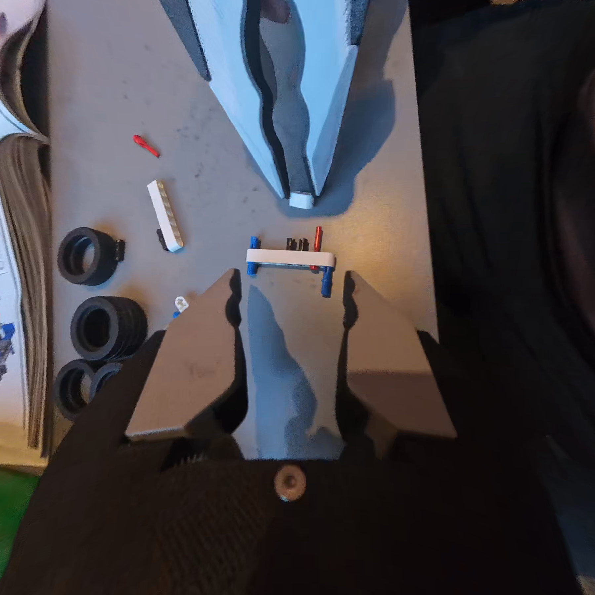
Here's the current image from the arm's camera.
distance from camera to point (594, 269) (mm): 171
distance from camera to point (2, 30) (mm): 256
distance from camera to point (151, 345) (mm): 84
